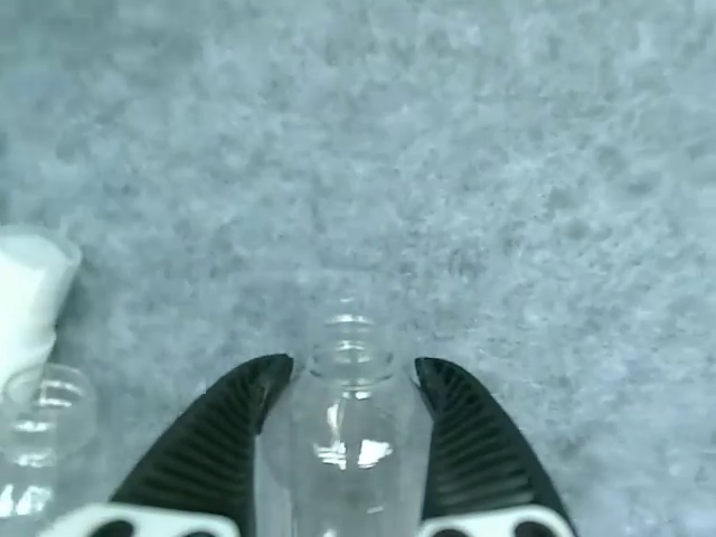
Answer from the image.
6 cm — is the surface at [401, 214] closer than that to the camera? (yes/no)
No
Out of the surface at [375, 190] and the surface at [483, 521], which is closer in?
The surface at [483, 521]
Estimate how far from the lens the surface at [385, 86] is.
About 10.8 cm
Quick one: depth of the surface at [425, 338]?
About 13.0 cm
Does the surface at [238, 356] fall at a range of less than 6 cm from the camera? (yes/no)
No
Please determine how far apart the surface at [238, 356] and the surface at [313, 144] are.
About 5.8 cm
